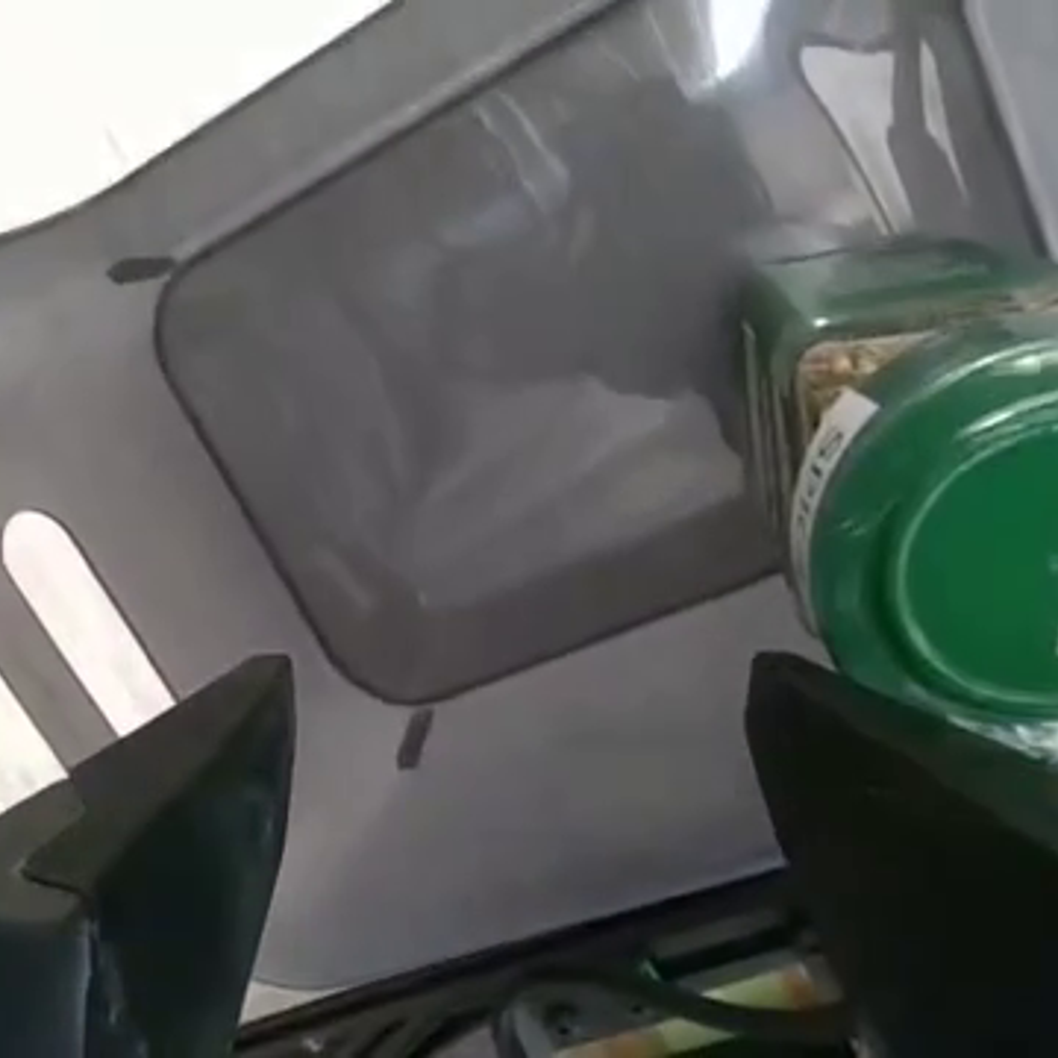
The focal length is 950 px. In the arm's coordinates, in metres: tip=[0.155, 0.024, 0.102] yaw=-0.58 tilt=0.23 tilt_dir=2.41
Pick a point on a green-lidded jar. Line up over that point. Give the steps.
Green-lidded jar: at (1033, 545)
Going straight down, the gripper lands at: (599, 464)
Offset right in the picture ≈ 0.047 m
Offset up in the picture ≈ 0.023 m, ignoring height (the point only appears below the landing spot because of the viewpoint)
Picture right, in the arm's axes = (cos(yaw), sin(yaw)) = (cos(-0.58), sin(-0.58)) = (0.836, -0.548)
Picture up, in the arm's axes = (-sin(yaw), cos(yaw)) = (0.548, 0.836)
Move = offset right * picture right + offset up * picture up = 0.047 * (0.836, -0.548) + 0.023 * (0.548, 0.836) = (0.052, -0.007) m
Goal = tip + move = (0.155, 0.024) + (0.052, -0.007) = (0.207, 0.017) m
Distance to move = sqrt(0.052^2 + (-0.007)^2) = 0.052 m
Lined up already (within 0.02 m)? 0.052 >= 0.02, so no
